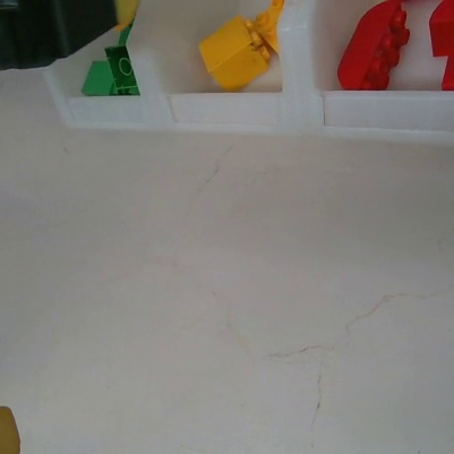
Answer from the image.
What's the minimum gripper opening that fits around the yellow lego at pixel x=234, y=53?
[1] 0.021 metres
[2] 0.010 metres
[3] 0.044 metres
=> [3]
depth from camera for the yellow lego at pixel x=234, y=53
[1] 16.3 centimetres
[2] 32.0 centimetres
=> [2]
